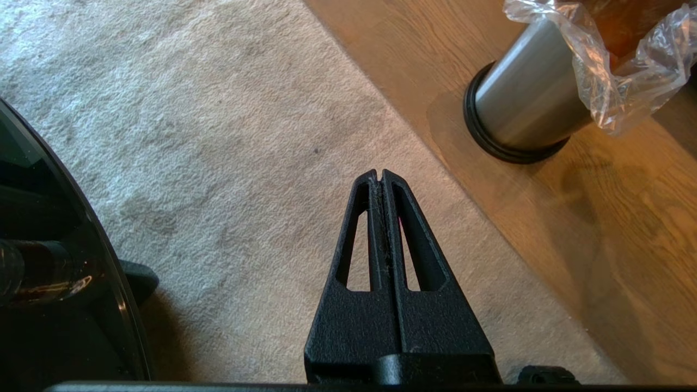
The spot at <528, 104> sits 60.2 cm from the camera.
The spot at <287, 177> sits 72.3 cm from the camera.
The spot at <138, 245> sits 69.6 cm from the camera.
